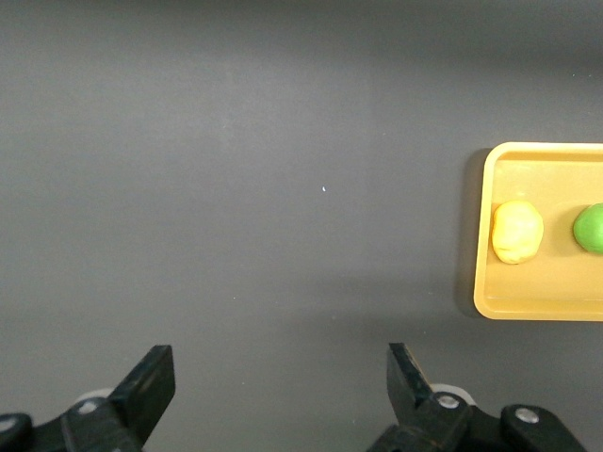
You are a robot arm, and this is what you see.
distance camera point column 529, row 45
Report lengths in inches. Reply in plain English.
Point column 529, row 45 lies at roughly 20.7 inches from the camera.
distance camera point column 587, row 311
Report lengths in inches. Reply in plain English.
Point column 587, row 311 lies at roughly 21.8 inches from the camera.
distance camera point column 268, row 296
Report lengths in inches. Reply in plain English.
Point column 268, row 296 lies at roughly 22.9 inches from the camera.
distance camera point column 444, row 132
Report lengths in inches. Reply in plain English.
Point column 444, row 132 lies at roughly 21.4 inches from the camera.
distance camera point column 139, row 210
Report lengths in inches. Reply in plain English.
Point column 139, row 210 lies at roughly 22.2 inches from the camera.
